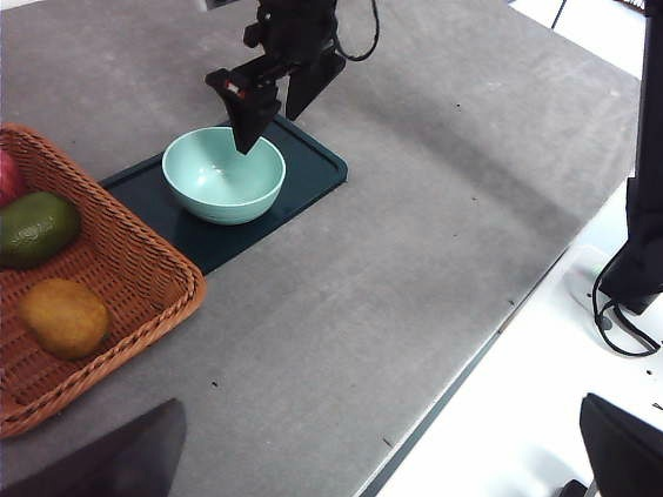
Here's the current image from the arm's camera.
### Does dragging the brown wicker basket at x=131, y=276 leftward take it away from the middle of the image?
Yes.

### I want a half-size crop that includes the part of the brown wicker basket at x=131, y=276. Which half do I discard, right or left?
Right.

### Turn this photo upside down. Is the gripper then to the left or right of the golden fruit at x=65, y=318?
Left.

